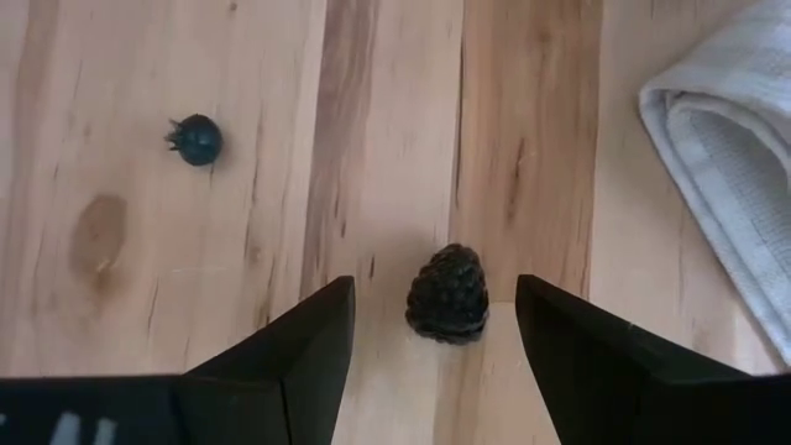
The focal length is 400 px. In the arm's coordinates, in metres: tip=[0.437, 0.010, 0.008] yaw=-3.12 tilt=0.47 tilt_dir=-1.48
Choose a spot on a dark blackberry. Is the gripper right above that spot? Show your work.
Dark blackberry: at (448, 293)
Where the gripper would land: (442, 291)
Offset right in the image ≈ 0.001 m
Offset up in the image ≈ -0.001 m
Image right, in the arm's axes = (cos(yaw), sin(yaw)) = (cos(-3.12), sin(-3.12)) = (-1.000, -0.022)
Image up, in the arm's axes = (-sin(yaw), cos(yaw)) = (0.022, -1.000)
Move = offset right · image right + offset up · image up = 0.001 · (-1.000, -0.022) + (-0.001) · (0.022, -1.000) = (-0.001, 0.001) m
New position = tip + move = (0.437, 0.010) + (-0.001, 0.001) = (0.436, 0.011) m
Length of the move = √((-0.001)² + 0.001²) = 0.001 m
Lined up (within 0.02 m)? 0.001 < 0.02, so yes
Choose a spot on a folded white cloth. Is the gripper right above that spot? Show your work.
Folded white cloth: at (717, 148)
Where the gripper would land: (442, 291)
Offset right in the image ≈ 0.078 m
Offset up in the image ≈ 0.039 m
Image right, in the arm's axes = (cos(yaw), sin(yaw)) = (cos(-3.12), sin(-3.12)) = (-1.000, -0.022)
Image up, in the arm's axes = (-sin(yaw), cos(yaw)) = (0.022, -1.000)
Move = offset right · image right + offset up · image up = 0.078 · (-1.000, -0.022) + 0.039 · (0.022, -1.000) = (-0.077, -0.041) m
New position = tip + move = (0.437, 0.010) + (-0.077, -0.041) = (0.360, -0.031) m
Length of the move = √((-0.077)² + (-0.041)²) = 0.087 m
Lined up (within 0.02 m)? 0.087 ≥ 0.02, so no
